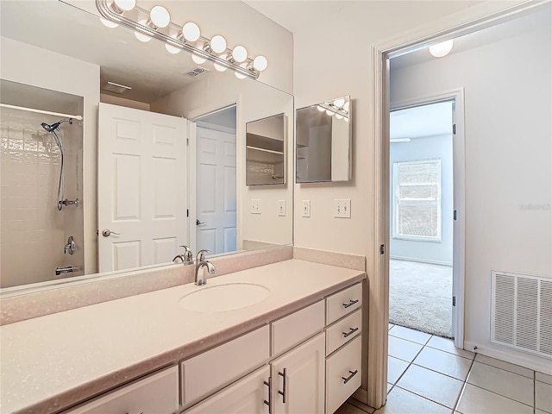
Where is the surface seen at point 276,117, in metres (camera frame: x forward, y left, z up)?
(1.99, 0.00, 0.61)

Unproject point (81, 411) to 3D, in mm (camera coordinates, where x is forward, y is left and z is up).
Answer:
(660, 444, -467)

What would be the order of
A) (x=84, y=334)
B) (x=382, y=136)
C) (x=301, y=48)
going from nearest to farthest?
(x=84, y=334) < (x=382, y=136) < (x=301, y=48)

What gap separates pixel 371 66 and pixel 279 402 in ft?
5.62

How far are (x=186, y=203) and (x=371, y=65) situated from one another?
1280mm

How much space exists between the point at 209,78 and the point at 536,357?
2876 millimetres

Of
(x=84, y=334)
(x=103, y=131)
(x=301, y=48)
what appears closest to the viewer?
(x=84, y=334)

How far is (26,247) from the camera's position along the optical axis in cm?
104

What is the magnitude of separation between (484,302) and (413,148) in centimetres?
400

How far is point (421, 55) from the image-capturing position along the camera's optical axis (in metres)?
2.35

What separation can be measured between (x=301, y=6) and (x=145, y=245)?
65.1 inches

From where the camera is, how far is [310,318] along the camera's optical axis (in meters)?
1.27

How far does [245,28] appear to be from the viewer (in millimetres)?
1765

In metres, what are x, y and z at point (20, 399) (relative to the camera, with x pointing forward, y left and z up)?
(0.60, 0.53, -0.40)

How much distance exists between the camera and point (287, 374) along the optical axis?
1.16m

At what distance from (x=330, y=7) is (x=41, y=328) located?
210 centimetres

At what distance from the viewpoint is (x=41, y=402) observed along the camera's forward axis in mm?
603

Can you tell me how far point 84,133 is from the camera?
3.85ft

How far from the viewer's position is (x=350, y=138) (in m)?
1.71

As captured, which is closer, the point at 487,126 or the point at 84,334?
the point at 84,334

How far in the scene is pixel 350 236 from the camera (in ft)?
5.69

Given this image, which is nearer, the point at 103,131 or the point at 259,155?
the point at 103,131
